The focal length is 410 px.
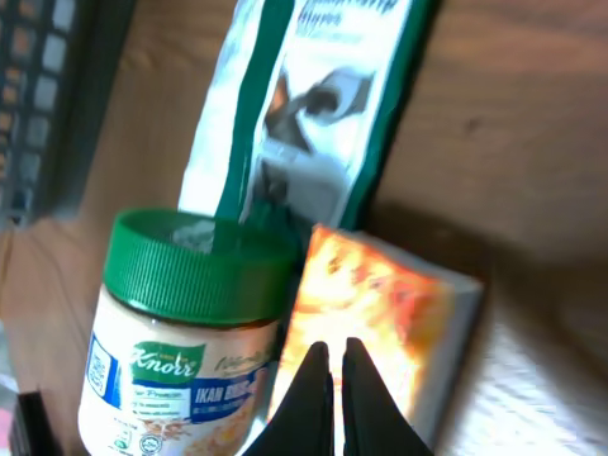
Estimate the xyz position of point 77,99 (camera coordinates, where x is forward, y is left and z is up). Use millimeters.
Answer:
(396, 212, 121)

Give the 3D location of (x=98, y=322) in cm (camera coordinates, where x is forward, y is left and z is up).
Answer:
(14.4, 7.0, -3.2)

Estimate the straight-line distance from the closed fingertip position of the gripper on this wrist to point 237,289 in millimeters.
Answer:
50

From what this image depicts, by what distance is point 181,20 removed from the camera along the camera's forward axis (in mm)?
306

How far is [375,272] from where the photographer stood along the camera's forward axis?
115 millimetres

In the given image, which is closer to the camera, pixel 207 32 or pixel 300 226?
pixel 300 226

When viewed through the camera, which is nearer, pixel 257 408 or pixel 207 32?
pixel 257 408

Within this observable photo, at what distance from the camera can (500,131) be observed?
12.0 centimetres

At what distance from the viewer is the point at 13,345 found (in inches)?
26.10

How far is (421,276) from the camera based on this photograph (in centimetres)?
10.7

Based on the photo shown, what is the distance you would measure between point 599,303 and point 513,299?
0.83 inches

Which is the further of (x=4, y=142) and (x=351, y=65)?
(x=4, y=142)

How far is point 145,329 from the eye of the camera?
0.131 metres

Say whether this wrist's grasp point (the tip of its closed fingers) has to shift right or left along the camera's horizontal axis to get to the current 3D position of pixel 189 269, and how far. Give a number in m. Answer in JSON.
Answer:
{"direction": "left", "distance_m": 0.041}

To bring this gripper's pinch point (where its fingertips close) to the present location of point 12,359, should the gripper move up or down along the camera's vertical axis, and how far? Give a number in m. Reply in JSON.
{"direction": "down", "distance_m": 0.168}

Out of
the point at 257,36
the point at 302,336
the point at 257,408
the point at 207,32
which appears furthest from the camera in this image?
the point at 207,32

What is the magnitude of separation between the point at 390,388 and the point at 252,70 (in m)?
0.153

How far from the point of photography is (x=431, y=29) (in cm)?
14.2

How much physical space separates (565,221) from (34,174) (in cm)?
44.3

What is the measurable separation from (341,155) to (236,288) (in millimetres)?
63

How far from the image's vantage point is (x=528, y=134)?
11.4 centimetres

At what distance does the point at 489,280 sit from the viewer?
118mm

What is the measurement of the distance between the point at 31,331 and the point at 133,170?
38.1cm

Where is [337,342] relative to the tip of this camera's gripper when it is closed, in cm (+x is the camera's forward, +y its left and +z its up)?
(2.8, -0.4, 0.0)

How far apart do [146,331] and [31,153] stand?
0.344 metres

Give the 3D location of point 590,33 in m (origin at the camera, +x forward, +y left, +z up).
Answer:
(0.104, -0.077, 0.052)

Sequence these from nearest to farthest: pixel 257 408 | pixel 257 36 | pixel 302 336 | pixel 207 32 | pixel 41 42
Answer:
pixel 302 336, pixel 257 408, pixel 257 36, pixel 207 32, pixel 41 42
